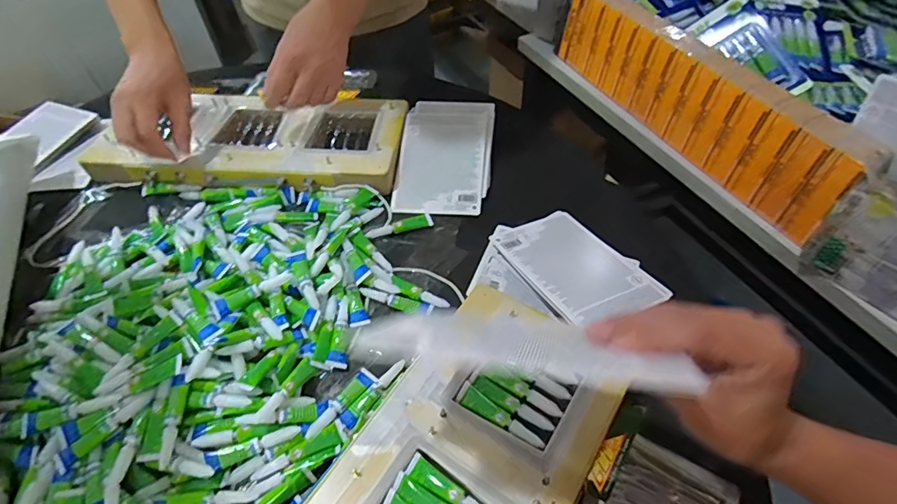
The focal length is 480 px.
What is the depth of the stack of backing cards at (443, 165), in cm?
65.4
